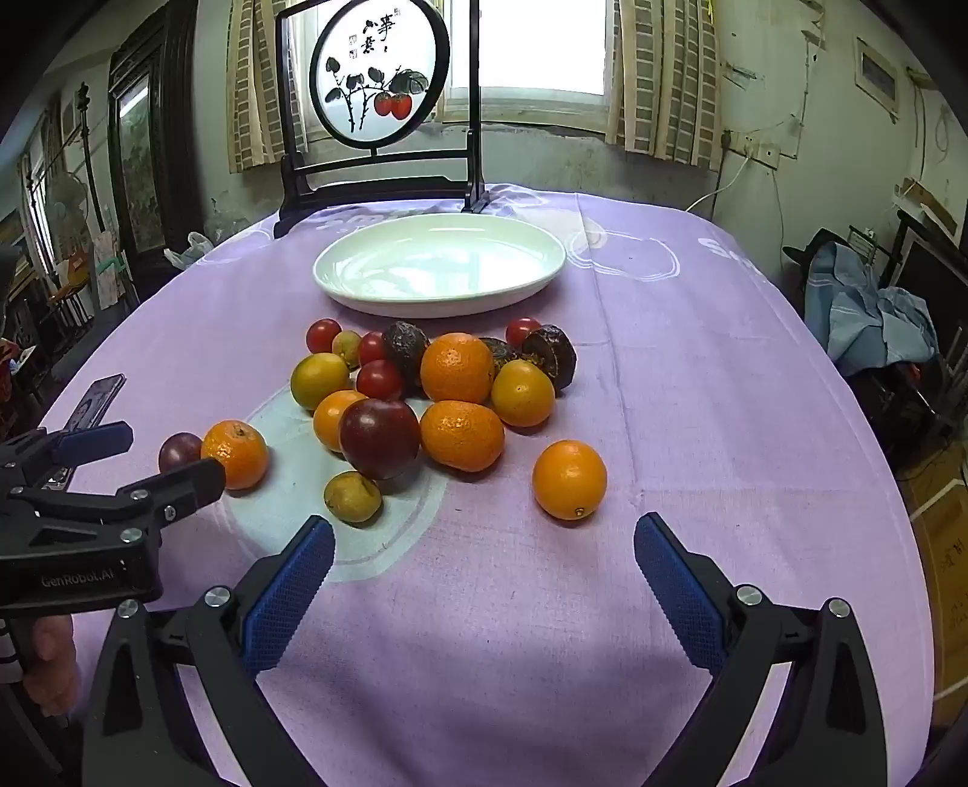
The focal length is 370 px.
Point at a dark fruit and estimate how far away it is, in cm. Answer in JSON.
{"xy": [378, 433], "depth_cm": 16.9}
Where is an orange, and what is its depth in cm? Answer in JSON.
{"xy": [461, 435], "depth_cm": 18.0}
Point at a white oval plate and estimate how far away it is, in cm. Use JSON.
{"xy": [435, 263], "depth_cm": 38.4}
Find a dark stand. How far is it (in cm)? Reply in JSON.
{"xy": [300, 200], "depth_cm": 55.2}
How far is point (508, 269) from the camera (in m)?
0.37
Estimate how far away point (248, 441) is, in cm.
18.3
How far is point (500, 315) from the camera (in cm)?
31.6
